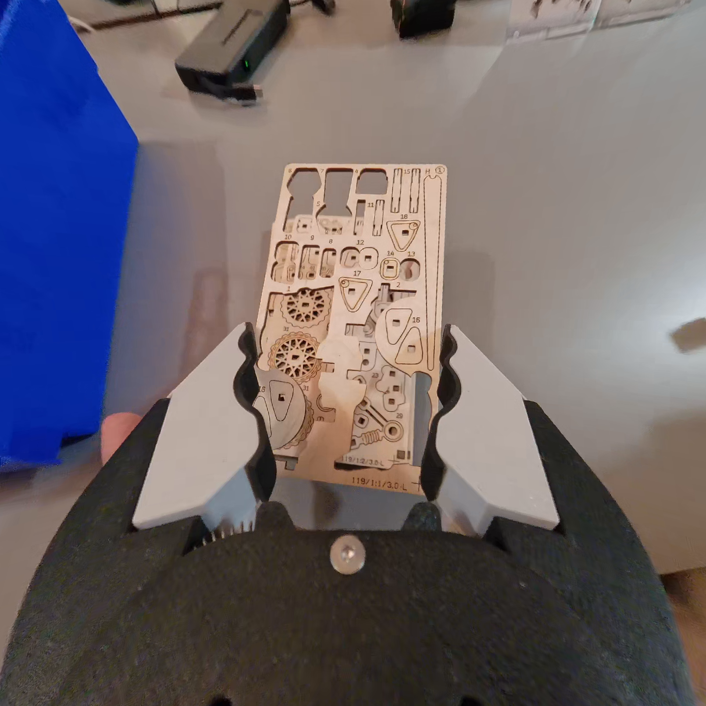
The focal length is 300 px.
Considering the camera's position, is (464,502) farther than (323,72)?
No

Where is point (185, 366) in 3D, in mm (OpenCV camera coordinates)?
(-110, 9, 195)

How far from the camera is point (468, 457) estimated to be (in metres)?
0.07

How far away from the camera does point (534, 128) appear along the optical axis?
0.25 meters

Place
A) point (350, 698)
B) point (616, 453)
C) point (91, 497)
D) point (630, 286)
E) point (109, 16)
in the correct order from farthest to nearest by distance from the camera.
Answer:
point (109, 16) → point (630, 286) → point (616, 453) → point (91, 497) → point (350, 698)

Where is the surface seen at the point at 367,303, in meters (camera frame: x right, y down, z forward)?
(0.007, -0.024, 0.144)

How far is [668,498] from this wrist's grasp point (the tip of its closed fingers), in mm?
187

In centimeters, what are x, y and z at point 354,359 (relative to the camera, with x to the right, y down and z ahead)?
(0.1, 0.3, 13.9)

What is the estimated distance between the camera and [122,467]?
0.224 feet

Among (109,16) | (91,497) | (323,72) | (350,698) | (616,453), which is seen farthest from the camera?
(109,16)

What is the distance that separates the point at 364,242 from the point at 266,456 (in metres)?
0.12

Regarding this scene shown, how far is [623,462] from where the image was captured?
16.1 cm

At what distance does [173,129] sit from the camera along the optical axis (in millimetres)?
275

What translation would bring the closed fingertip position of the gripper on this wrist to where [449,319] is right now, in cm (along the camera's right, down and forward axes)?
(6.3, -0.8, 4.3)

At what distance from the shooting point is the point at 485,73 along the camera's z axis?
274mm

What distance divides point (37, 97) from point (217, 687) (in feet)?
0.89

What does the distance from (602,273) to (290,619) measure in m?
0.25

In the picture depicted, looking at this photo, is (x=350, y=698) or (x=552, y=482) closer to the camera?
(x=350, y=698)

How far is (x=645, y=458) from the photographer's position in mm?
161

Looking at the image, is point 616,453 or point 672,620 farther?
point 616,453

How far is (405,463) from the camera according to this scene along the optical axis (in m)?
0.13

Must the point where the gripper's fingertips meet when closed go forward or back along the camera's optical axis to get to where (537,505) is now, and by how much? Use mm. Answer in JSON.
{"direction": "back", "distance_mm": 91}

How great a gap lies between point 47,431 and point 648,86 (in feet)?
1.64

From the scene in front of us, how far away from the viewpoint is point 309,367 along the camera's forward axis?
0.14 meters

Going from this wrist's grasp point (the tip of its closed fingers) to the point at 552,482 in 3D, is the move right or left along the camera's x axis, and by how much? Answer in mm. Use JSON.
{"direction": "right", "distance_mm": 44}

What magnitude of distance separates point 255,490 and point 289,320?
93 mm

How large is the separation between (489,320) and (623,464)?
10.5 centimetres
